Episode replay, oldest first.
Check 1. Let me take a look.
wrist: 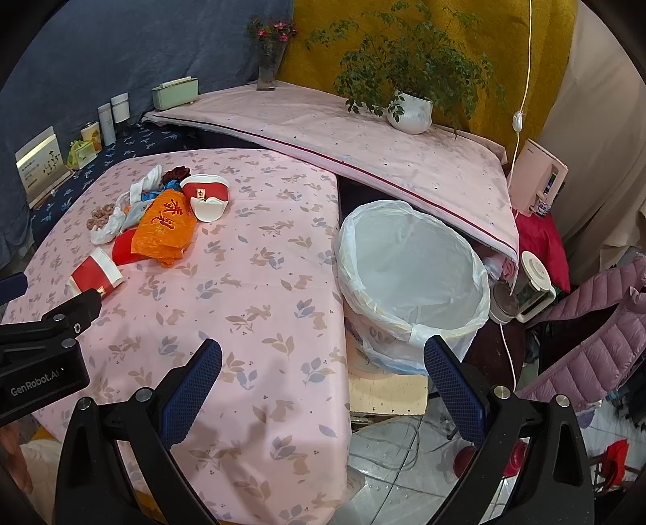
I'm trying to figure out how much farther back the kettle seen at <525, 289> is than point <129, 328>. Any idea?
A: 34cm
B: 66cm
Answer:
A
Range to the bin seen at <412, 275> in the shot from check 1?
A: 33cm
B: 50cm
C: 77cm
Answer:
B
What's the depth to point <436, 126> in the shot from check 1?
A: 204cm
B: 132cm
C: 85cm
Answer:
C
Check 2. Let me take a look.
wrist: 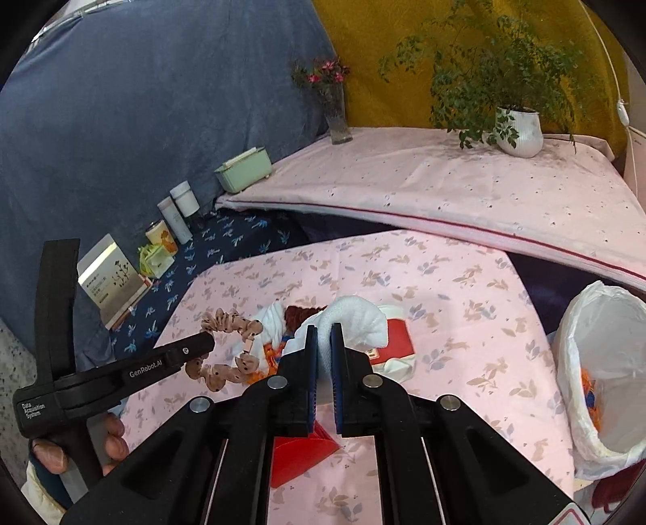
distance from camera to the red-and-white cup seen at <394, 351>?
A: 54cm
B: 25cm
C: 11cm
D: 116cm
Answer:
B
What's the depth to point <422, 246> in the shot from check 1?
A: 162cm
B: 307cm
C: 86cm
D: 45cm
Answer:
D
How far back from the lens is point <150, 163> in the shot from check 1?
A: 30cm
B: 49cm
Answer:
B
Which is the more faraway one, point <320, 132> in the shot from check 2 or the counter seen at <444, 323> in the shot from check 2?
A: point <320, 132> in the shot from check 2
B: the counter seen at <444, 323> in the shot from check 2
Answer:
A
